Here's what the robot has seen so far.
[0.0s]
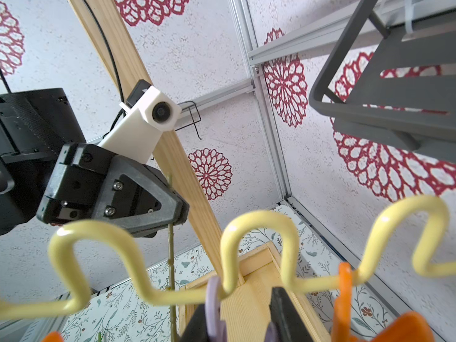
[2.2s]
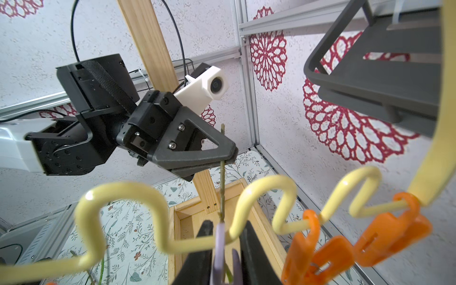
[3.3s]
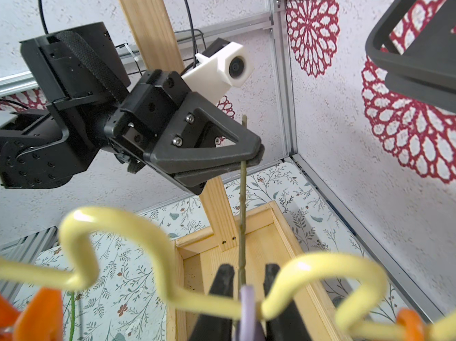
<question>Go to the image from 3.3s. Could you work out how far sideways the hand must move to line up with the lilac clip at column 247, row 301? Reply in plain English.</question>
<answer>The side-to-side move that centers the gripper on the lilac clip at column 247, row 301 is 0.1cm left.</answer>
